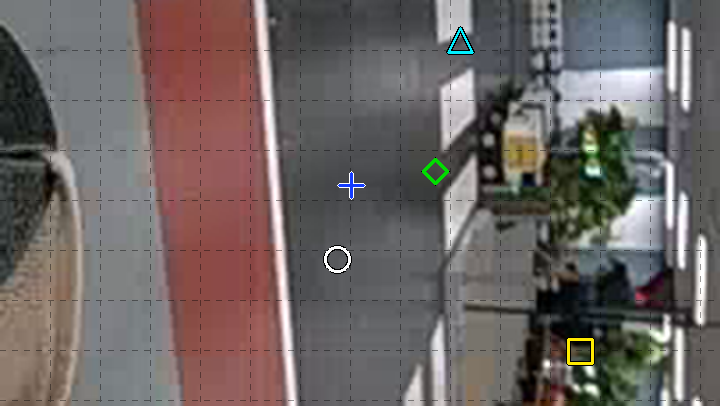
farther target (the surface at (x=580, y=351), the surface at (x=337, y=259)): the surface at (x=580, y=351)
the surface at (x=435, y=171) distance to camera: 650 cm
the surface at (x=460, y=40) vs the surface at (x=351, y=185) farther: the surface at (x=460, y=40)
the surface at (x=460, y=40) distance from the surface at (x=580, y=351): 790 cm
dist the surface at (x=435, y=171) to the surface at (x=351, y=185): 245 cm
